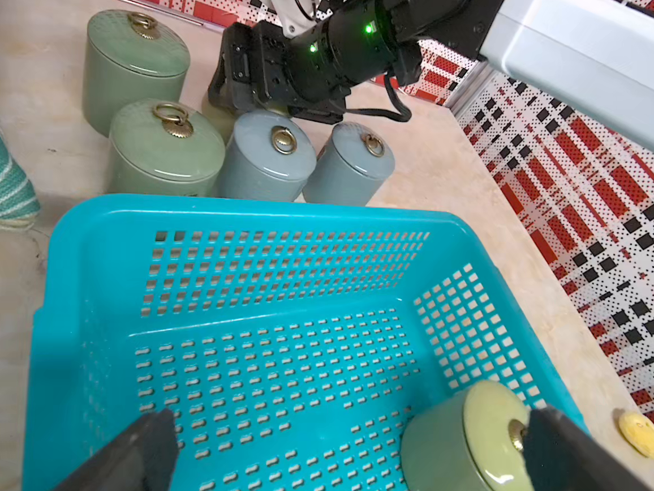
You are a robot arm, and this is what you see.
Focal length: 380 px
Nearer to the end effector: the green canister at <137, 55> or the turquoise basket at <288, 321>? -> The turquoise basket
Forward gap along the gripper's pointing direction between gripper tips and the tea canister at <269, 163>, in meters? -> 0.250m
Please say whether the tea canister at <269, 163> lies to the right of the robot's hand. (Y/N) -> N
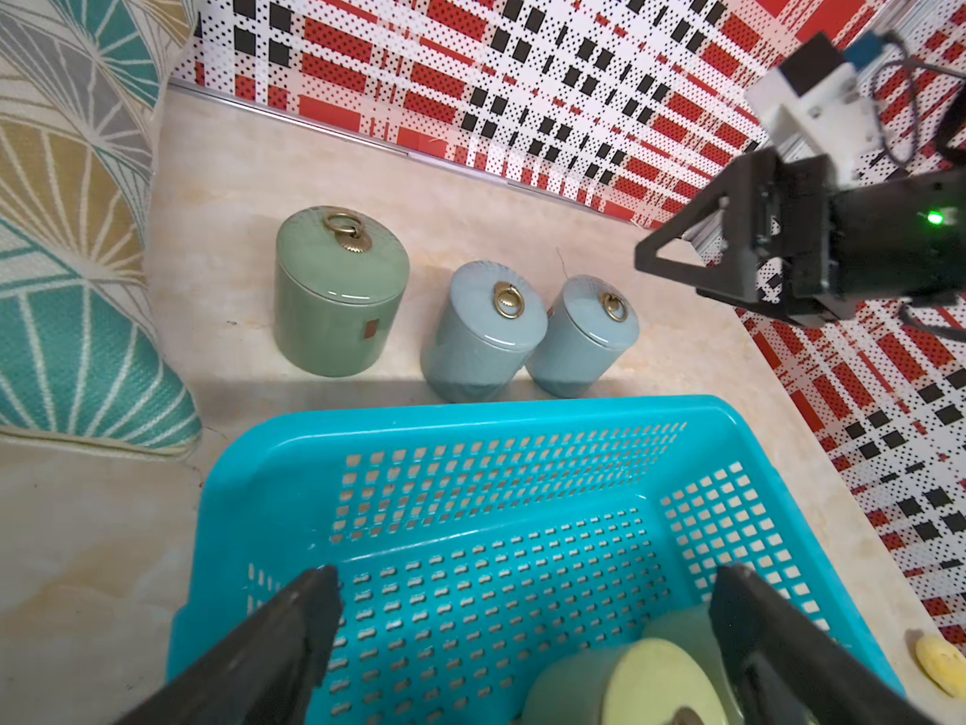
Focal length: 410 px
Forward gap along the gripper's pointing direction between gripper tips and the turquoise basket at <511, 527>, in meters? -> 0.156m
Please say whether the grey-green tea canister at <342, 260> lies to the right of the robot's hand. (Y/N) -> N
